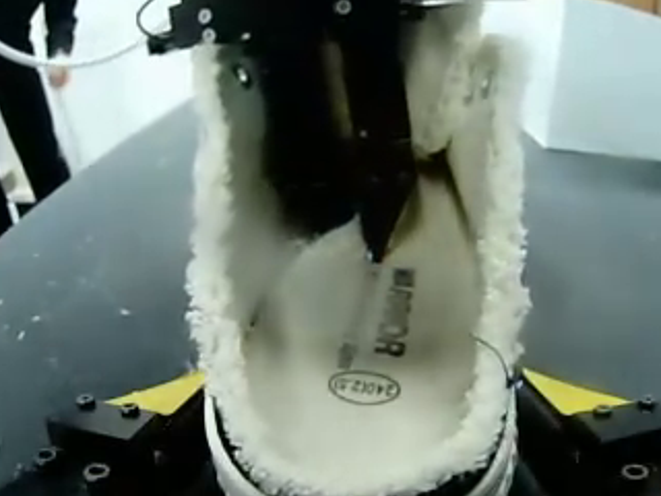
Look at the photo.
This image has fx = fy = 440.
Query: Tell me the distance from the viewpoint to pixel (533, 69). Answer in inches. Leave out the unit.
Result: 14.1
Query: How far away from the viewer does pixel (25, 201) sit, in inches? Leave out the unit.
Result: 70.0
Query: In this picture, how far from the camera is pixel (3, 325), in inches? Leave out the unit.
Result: 5.8
